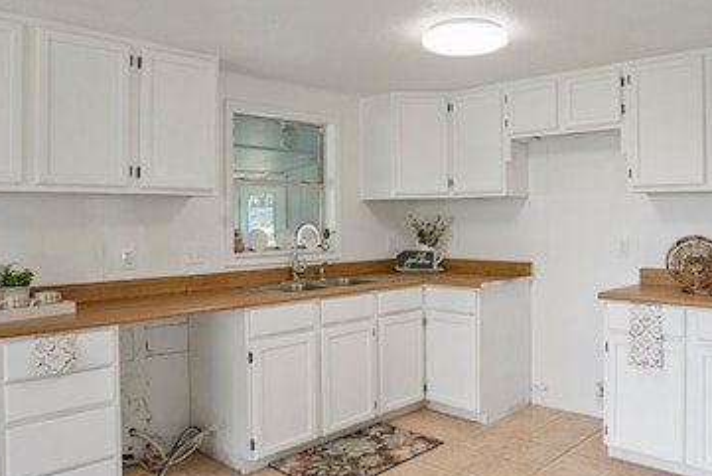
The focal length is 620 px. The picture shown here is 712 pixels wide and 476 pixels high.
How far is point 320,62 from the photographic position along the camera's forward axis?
3519 millimetres

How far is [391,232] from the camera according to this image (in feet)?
15.8

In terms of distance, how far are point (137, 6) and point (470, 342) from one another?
2.60 metres

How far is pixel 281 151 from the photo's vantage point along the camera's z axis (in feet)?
13.9

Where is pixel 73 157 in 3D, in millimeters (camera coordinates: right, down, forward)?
(-1257, -368, 2960)

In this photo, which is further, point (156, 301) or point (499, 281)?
point (499, 281)

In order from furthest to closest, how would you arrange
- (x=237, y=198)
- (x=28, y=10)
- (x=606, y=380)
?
(x=237, y=198), (x=606, y=380), (x=28, y=10)

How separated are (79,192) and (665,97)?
3024mm

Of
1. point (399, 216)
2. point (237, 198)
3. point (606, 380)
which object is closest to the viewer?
point (606, 380)

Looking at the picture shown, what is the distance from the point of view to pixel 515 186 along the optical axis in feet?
13.4

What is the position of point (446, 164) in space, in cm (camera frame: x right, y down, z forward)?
(64, -51, 427)

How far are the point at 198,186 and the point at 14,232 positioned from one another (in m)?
0.85

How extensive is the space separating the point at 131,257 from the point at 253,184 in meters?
0.93

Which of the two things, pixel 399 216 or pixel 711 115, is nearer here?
pixel 711 115

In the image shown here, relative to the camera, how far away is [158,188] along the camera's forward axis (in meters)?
3.23

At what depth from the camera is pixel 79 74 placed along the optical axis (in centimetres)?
296

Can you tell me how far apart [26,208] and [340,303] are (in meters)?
1.63

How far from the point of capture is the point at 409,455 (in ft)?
11.4

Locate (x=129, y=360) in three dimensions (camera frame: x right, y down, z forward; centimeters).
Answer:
(-119, 65, 349)

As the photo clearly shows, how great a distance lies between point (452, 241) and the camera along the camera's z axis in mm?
4686

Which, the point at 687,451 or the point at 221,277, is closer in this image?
the point at 687,451

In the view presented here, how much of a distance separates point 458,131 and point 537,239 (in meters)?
0.93

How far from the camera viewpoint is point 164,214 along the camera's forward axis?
3591 millimetres
